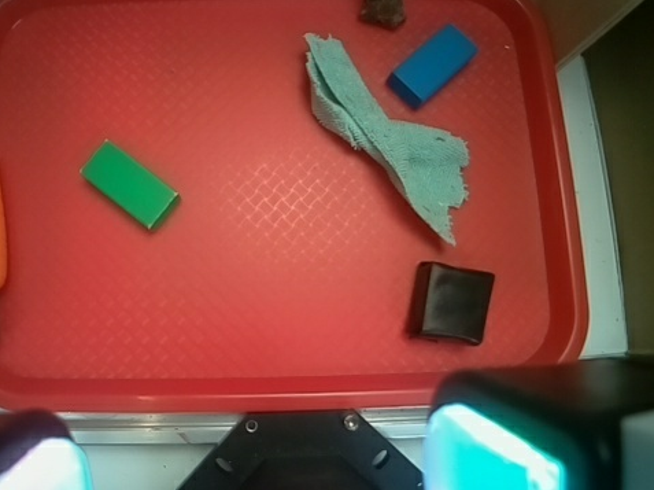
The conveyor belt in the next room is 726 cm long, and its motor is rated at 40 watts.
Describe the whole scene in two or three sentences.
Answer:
A red textured tray holds several scattered items, including rectangular blocks, a crumpled pale green cloth and a dark, squarish object. A small brown item sits at the top edge of the view, and part of something orange shows at the left edge. Dark gripper parts with bright cyan-white areas are visible along the bottom.
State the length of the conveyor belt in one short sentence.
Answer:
The conveyor belt is 726 cm long.
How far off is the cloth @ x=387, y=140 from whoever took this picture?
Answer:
30.5 centimeters
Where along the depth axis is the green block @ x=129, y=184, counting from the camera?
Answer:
27.9 centimeters
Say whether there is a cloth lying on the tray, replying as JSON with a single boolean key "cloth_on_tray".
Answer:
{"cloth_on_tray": true}
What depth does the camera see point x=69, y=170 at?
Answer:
28.2 centimeters
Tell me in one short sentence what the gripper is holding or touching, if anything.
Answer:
The gripper isn't holding or touching anything.
